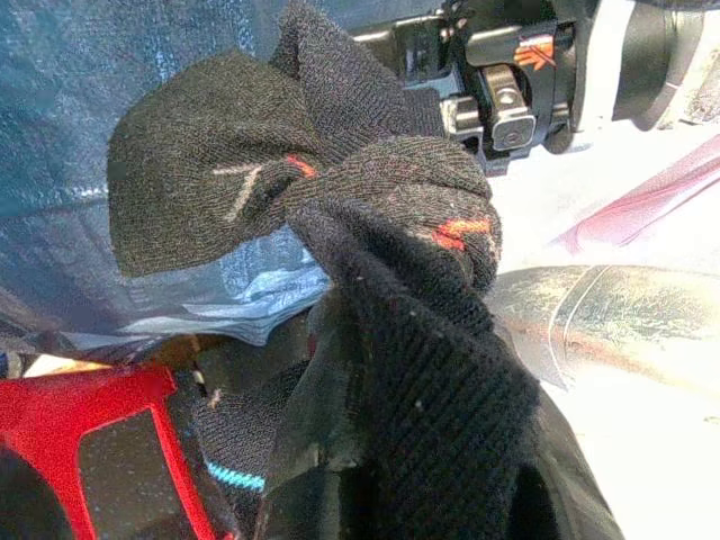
1. Please identify which of the spot at pixel (52, 223) and the dark knitted sock at (339, 224) is nearest the camera.
The dark knitted sock at (339, 224)
2. how far away is the spot at pixel (568, 331) from the camera in this shot
A rough figure will do.
338 mm
3. Quick one: the spot at pixel (332, 141) nearer the lens than the spot at pixel (493, 86)? (Y/N)
Y
